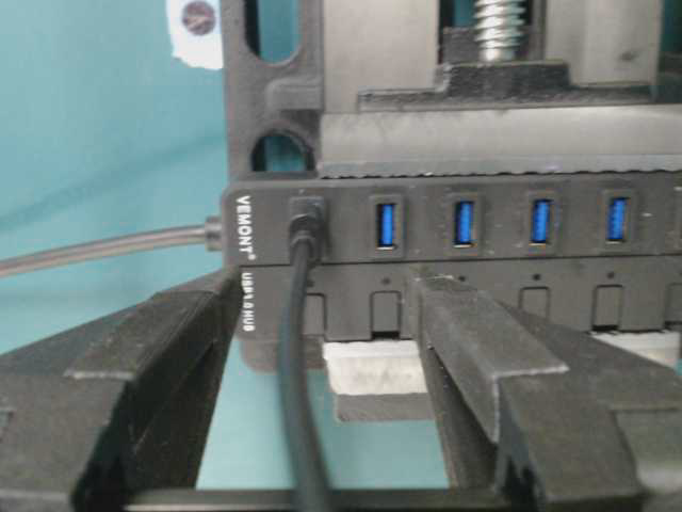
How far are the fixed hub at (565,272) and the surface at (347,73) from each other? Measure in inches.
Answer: Approximately 3 in.
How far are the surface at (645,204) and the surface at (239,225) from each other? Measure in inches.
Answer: Approximately 4 in.
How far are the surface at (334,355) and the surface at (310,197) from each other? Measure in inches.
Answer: Approximately 2 in.
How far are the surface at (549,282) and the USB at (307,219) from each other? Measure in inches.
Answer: Approximately 3 in.
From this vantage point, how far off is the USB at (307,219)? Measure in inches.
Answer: Approximately 7 in.
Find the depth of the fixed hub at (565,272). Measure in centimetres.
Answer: Roughly 19 cm from the viewpoint.
